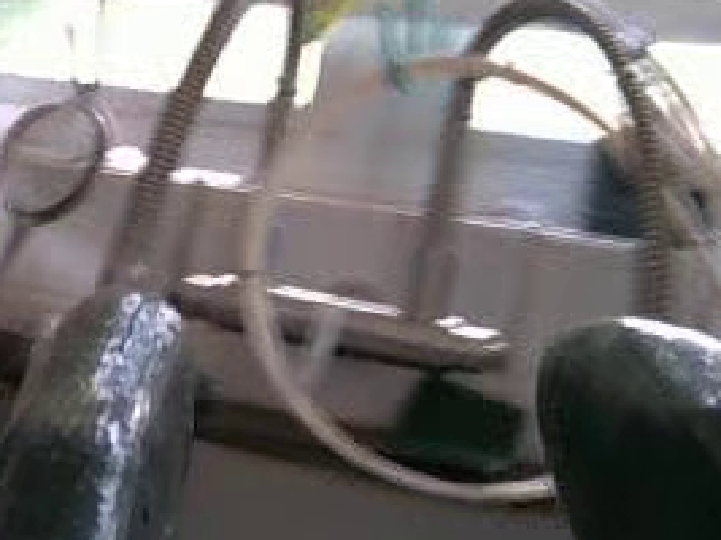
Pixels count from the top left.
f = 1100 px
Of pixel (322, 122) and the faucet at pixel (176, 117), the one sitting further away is pixel (322, 122).
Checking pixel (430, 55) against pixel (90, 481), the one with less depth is pixel (90, 481).
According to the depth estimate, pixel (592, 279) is 23.1 inches from the camera.
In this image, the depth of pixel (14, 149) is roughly 25.5 inches.
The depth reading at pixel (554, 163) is 25.9 inches.
